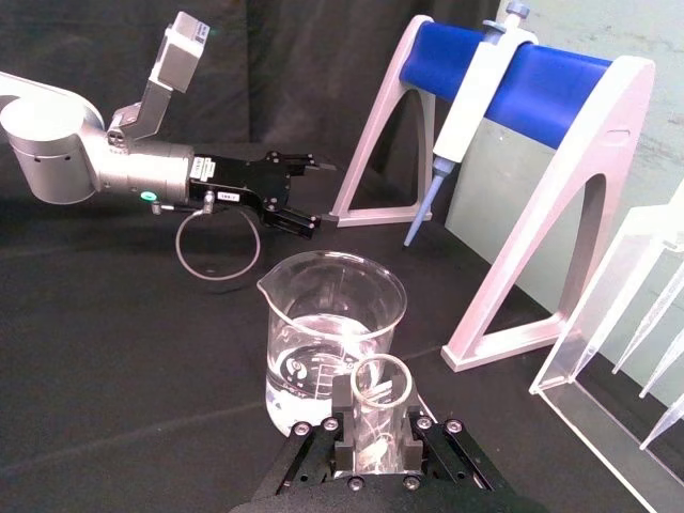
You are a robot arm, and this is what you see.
**Compute the depth of the point at (x=522, y=62) in camera coordinates.**
14.3 inches

**Given the point at (x=99, y=197) and the point at (x=153, y=299), return the one closer to the camera.**
The point at (x=153, y=299)

**I'd like the distance from the camera to the point at (x=144, y=257).**
18.9 inches

**How far back from the lens is the point at (x=563, y=435)?**
13.9 inches

**Distance of the point at (x=542, y=226) from the lens?**
12.8 inches

**Say the depth of the point at (x=649, y=237).**
11.4 inches

